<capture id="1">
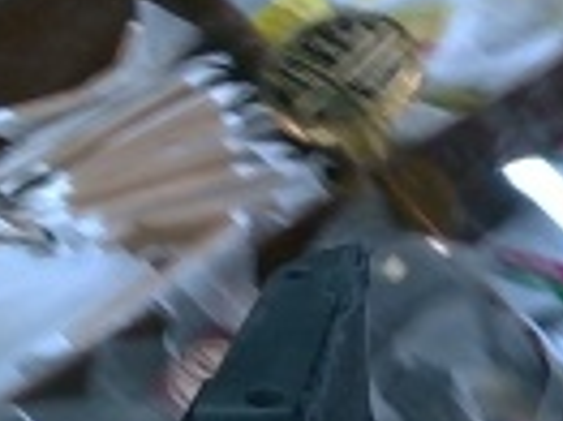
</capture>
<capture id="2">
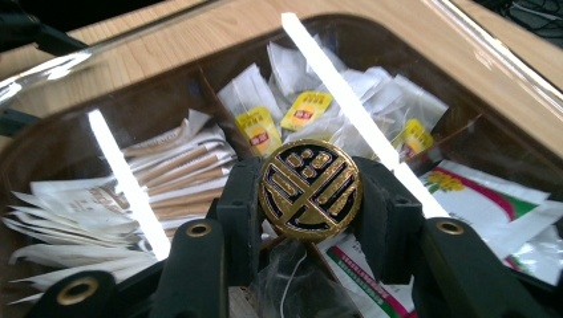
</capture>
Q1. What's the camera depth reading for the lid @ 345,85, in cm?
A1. 18.5 centimetres

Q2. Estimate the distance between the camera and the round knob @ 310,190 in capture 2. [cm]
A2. 9.0 centimetres

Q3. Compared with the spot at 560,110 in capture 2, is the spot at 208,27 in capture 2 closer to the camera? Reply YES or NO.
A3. NO

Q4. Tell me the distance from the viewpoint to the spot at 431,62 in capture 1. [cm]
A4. 24.1 centimetres

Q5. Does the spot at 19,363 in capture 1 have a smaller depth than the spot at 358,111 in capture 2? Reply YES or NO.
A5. NO

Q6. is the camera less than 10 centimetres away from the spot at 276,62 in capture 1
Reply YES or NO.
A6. NO

